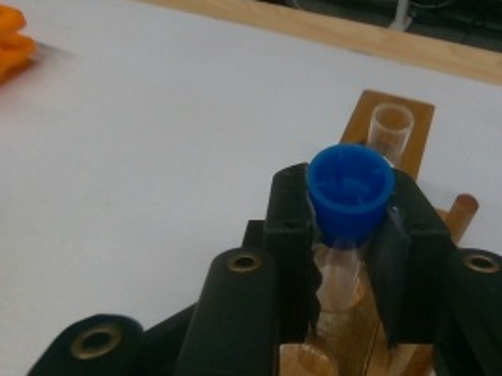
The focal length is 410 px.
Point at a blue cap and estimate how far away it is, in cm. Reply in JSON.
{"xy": [350, 173], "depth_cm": 9.6}
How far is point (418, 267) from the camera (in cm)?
7.6
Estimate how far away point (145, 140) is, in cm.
29.9
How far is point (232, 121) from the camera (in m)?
0.314
